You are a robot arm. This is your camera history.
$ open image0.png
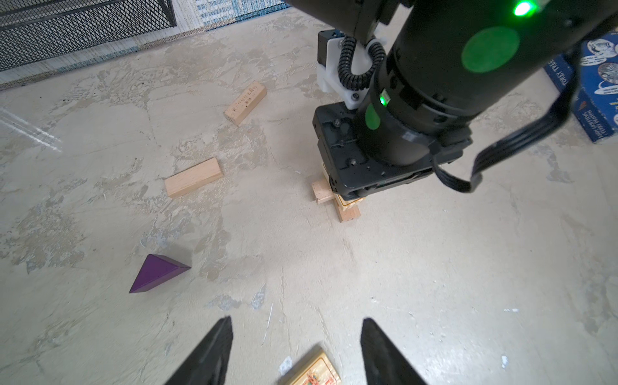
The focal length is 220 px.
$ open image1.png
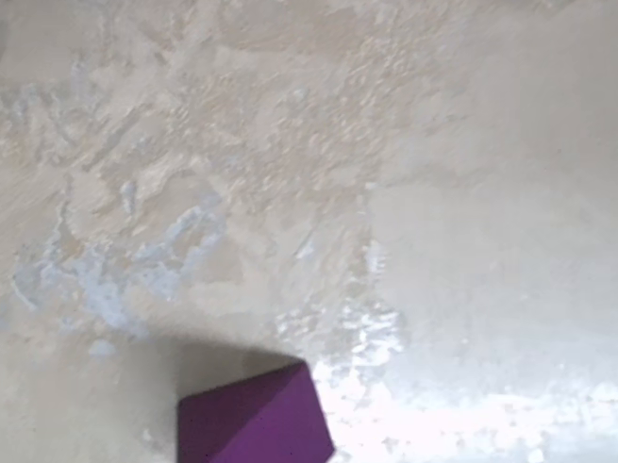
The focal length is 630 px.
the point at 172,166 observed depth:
18 cm
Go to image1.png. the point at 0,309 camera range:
19 cm
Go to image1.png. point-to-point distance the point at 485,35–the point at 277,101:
6 cm
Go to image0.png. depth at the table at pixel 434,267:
26 cm
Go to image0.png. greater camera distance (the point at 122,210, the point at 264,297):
The point at 122,210
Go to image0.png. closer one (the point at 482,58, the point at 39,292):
The point at 482,58
